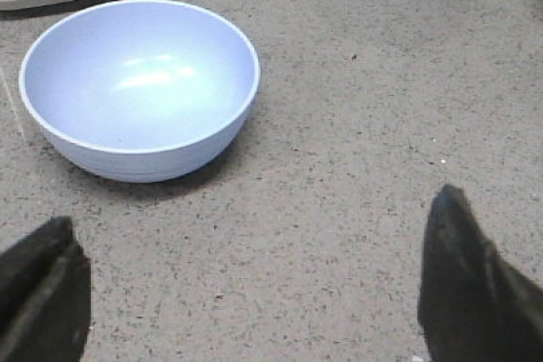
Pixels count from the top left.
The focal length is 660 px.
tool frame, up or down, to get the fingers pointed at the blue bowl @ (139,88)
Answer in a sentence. Go down.
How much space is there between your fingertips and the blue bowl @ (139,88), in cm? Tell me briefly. Around 32.6 cm, I'd say.
